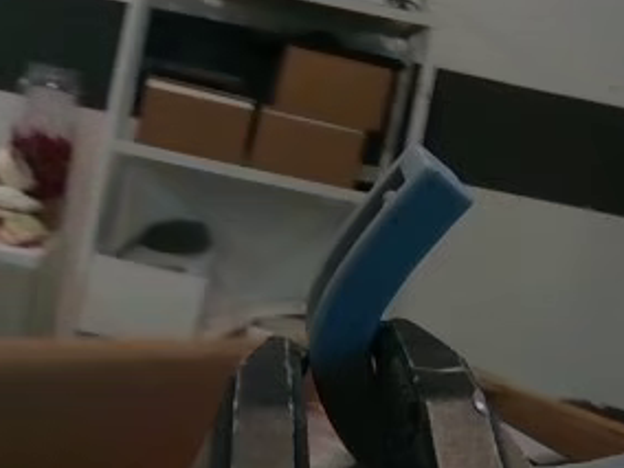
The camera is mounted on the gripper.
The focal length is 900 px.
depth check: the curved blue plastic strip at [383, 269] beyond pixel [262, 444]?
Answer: yes
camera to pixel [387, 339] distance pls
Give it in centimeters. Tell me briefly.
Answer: Pixel [387, 339] lies at roughly 10.1 centimeters from the camera.
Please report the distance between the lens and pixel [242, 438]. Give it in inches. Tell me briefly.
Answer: From the viewpoint of this photo, pixel [242, 438] is 3.2 inches away.
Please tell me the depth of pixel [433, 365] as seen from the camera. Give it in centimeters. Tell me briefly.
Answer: Pixel [433, 365] has a depth from the camera of 9.5 centimeters.
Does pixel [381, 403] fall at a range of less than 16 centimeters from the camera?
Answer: yes
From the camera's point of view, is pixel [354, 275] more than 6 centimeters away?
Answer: yes
